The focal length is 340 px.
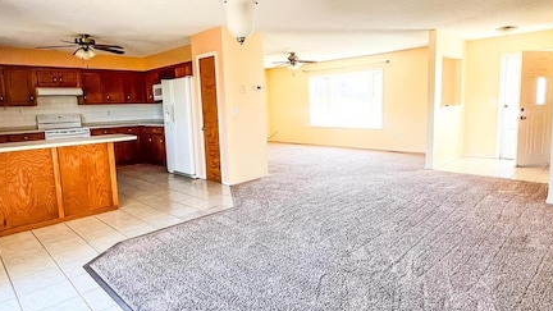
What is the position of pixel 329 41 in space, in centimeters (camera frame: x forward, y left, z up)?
(623, -98, 211)

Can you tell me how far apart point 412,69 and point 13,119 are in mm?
8063

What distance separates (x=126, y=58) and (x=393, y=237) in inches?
268

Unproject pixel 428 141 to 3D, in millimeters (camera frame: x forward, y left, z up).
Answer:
(5980, -2684, 253)

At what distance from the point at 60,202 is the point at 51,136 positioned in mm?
3058

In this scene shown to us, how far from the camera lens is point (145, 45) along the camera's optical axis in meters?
6.15

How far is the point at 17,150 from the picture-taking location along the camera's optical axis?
11.2 feet

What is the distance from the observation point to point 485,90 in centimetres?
657

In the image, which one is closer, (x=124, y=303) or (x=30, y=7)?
(x=124, y=303)

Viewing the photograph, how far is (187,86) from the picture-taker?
551 centimetres

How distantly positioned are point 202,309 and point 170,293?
1.03 feet

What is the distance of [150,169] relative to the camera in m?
6.74

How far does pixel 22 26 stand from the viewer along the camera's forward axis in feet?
14.8

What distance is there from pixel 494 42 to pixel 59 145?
23.9 ft

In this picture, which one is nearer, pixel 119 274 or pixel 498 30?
pixel 119 274

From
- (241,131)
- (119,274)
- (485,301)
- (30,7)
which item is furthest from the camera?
(241,131)

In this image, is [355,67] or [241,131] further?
[355,67]

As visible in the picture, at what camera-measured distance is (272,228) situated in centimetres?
339

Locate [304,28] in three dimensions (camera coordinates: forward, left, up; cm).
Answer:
(509, -42, 191)

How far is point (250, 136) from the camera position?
535 centimetres

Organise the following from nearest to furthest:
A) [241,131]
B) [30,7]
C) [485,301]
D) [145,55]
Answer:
[485,301], [30,7], [241,131], [145,55]

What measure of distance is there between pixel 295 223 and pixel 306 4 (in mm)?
2443

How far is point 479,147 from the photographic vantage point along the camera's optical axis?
6825 mm
